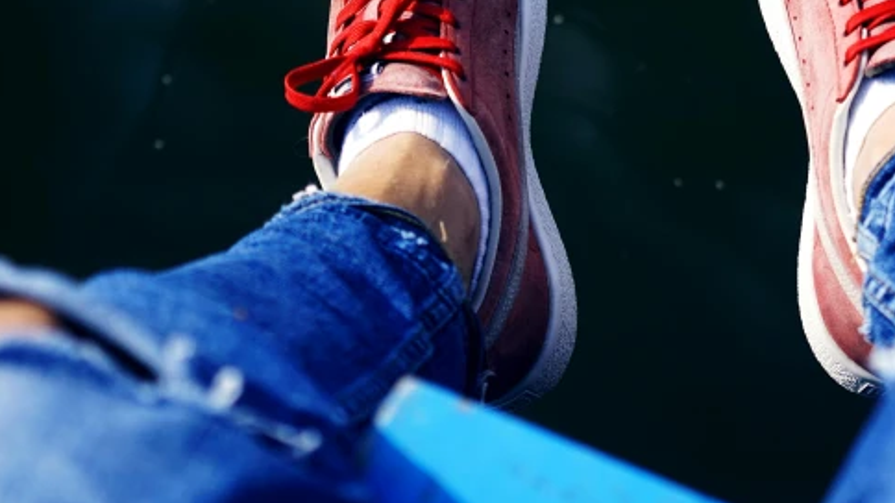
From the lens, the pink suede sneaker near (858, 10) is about six hundred eighty-two millimetres away.
